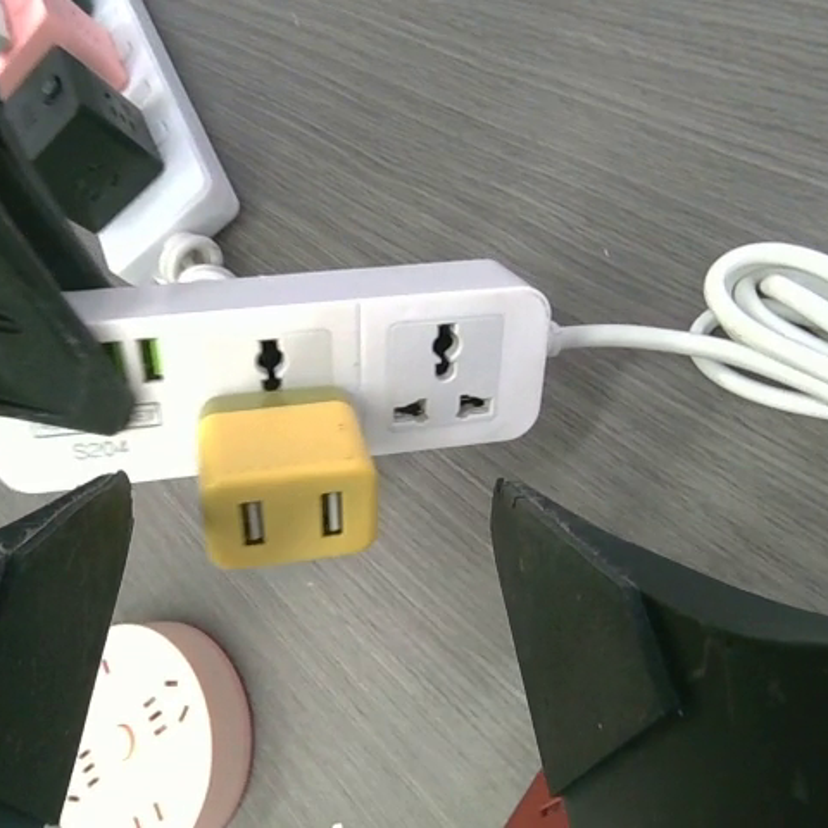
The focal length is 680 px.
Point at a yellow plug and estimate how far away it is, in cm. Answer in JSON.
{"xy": [287, 464], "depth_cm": 14.6}
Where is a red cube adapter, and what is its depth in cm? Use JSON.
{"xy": [76, 30], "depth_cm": 38.3}
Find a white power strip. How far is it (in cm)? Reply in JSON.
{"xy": [437, 349], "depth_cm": 18.7}
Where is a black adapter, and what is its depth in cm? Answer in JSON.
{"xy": [87, 142], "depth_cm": 33.6}
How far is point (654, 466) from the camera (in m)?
0.24
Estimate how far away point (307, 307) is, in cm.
17.5
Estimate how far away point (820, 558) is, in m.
0.21
